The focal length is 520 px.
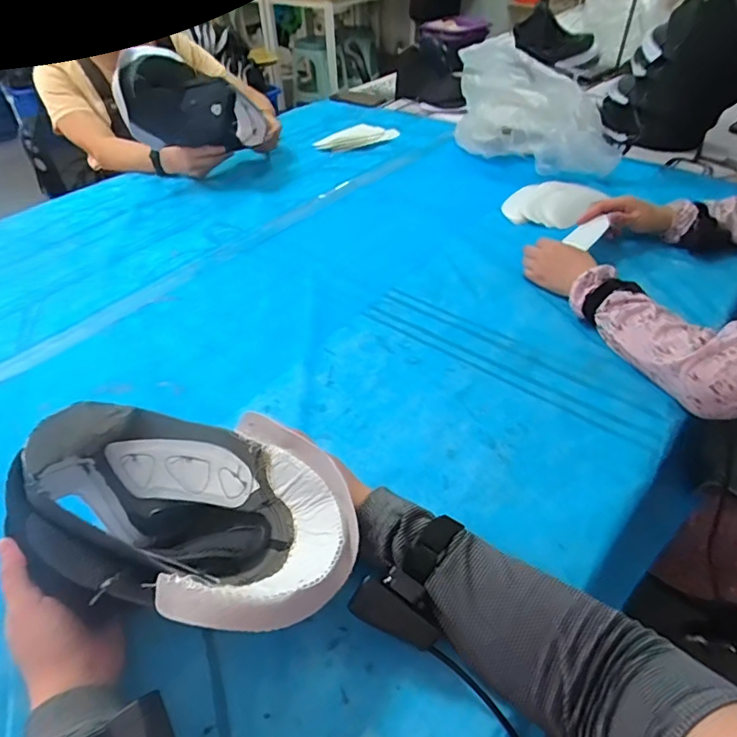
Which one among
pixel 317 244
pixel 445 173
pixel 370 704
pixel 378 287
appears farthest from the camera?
pixel 445 173

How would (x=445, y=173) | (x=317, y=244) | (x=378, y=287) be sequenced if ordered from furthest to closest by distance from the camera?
1. (x=445, y=173)
2. (x=317, y=244)
3. (x=378, y=287)

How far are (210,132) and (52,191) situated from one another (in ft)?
2.820

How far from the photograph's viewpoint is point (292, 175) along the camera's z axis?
46.28 inches

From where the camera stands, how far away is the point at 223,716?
39.7 cm

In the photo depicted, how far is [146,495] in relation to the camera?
480mm

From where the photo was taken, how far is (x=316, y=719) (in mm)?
392

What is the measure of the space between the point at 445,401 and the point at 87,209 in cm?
86.4

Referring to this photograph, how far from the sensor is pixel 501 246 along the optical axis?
34.59 inches

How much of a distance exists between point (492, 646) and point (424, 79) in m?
1.459

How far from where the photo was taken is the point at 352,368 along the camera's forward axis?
0.682 meters

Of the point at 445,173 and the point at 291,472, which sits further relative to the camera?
the point at 445,173

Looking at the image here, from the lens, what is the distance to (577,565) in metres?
0.474

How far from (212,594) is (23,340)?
0.600 meters

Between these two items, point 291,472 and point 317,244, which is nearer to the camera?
point 291,472

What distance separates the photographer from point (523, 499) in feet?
1.718

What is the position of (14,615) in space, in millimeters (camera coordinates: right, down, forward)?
(-262, 183, 384)

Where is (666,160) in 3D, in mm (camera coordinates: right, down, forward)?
(630, -440, 1096)

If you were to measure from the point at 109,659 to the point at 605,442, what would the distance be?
52.0 cm

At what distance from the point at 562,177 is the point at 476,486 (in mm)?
781

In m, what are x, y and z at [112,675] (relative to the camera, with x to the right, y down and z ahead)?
(-0.191, 0.230, 0.387)

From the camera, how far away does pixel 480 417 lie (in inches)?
24.27

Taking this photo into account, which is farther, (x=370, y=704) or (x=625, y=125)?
(x=625, y=125)
